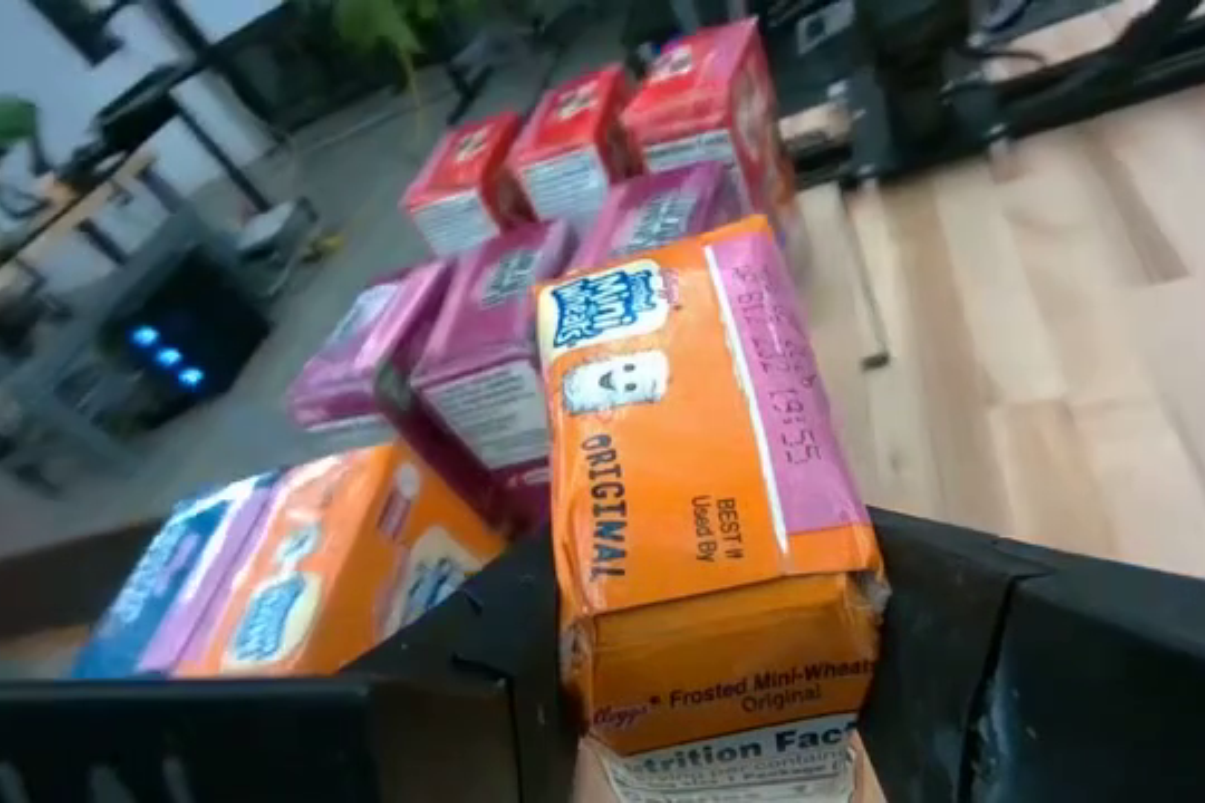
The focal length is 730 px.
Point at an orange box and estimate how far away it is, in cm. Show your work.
Position in the image: (690, 491)
Edge pixels: (552, 524), (861, 502)
Size in pixels = √((861 - 552)² + (524 - 502)²) = 310 px
Real size ≈ 3.5 cm
Depth = focal length · real size / size in pixels = 730 · 3.5 / 310 = 8.2 cm
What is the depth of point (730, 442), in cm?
8.4
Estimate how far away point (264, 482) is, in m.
0.213
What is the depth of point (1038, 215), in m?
0.548
